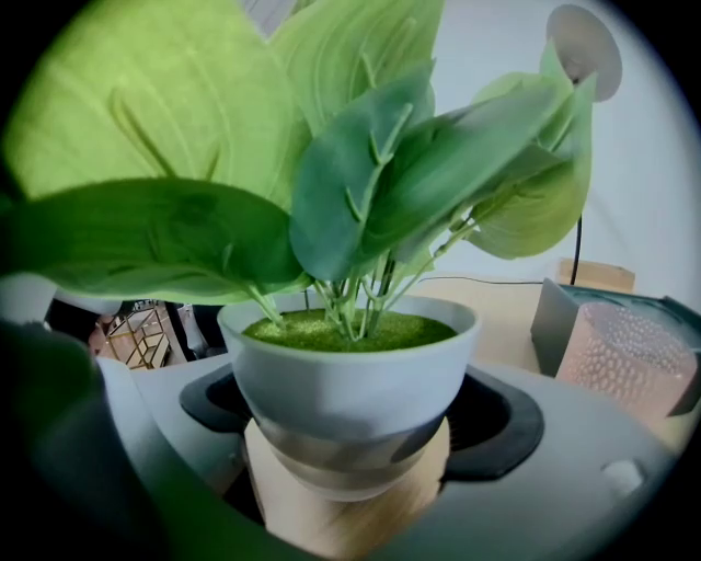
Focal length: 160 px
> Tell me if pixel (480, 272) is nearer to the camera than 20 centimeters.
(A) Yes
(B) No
(B) No
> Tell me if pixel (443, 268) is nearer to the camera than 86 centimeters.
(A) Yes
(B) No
(A) Yes
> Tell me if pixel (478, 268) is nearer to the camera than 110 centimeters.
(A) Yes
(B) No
(A) Yes
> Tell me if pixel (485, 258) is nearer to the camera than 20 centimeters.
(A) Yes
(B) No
(B) No
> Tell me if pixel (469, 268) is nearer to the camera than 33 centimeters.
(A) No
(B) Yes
(A) No
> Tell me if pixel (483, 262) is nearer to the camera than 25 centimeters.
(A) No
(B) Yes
(A) No
